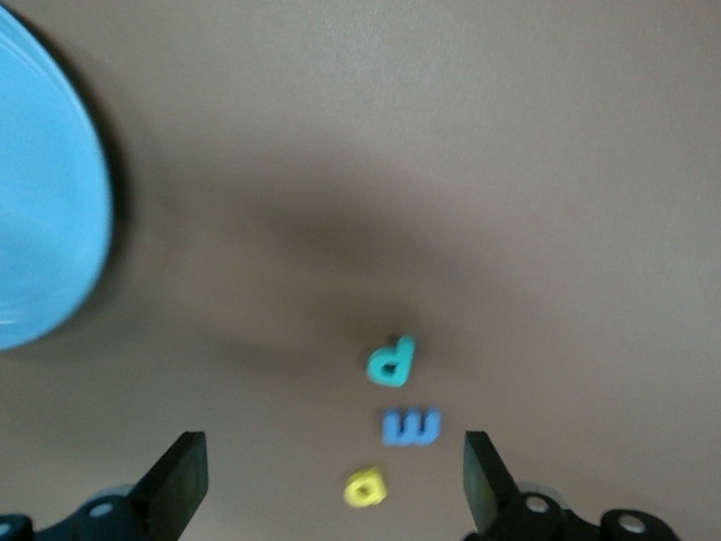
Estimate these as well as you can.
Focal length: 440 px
The spot at (563, 80) — depth?
(A) 3.0 centimetres
(B) 11.5 centimetres
(C) 22.8 centimetres
(D) 5.8 centimetres
(C) 22.8 centimetres
Which object has the greater depth, the spot at (143, 234) or the spot at (62, 424)?
(A) the spot at (62, 424)
(B) the spot at (143, 234)
(A) the spot at (62, 424)
Seen from the camera, which is farther off, the spot at (72, 240) or the spot at (671, 356)?
(A) the spot at (671, 356)
(B) the spot at (72, 240)
(A) the spot at (671, 356)
Measure how far the spot at (648, 344) and the spot at (671, 356) are from each other.
2.1 centimetres
Say the depth of the spot at (608, 286).
(A) 26.8 centimetres
(B) 14.7 centimetres
(A) 26.8 centimetres
